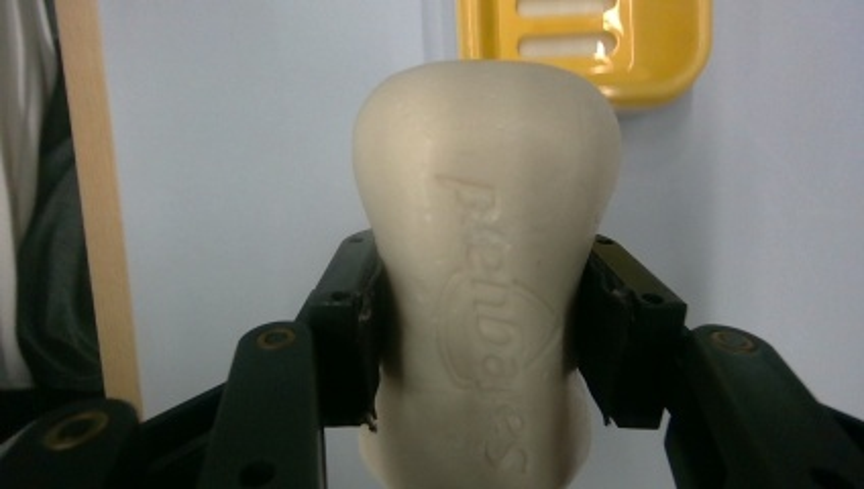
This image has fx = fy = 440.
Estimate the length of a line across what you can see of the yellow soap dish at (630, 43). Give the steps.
True size ≈ 9.2 cm
Edges: (461, 55), (708, 55)
Apparent size = 708 - 461 = 247 px
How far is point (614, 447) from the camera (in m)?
0.220
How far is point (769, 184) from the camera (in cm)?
20.7
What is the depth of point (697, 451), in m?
0.062
